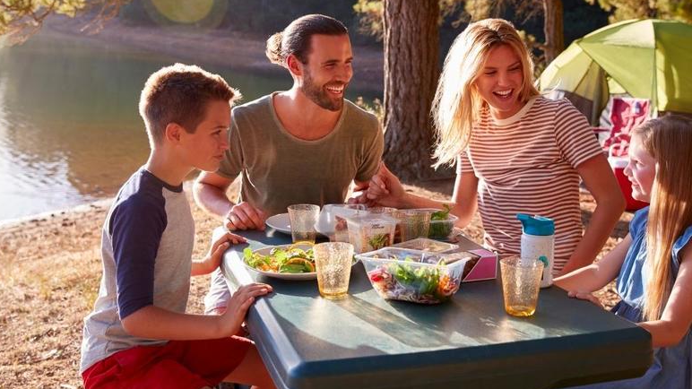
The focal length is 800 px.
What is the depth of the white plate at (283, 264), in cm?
176.9
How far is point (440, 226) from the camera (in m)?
2.148
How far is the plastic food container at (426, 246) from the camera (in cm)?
193.0
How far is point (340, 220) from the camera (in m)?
2.133
